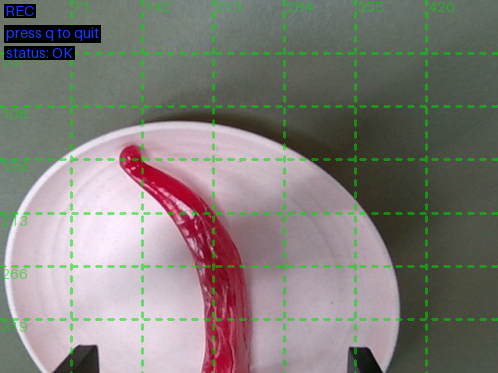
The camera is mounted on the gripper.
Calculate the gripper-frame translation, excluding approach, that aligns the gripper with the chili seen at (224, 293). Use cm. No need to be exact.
left: 0 cm; up: 1 cm
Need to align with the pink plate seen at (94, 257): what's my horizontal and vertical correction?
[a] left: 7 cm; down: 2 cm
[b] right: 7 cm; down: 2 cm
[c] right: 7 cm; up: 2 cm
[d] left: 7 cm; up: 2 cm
[d]
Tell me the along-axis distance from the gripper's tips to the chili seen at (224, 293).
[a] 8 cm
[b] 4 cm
[b]
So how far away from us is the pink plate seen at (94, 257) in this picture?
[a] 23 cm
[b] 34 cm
[a]
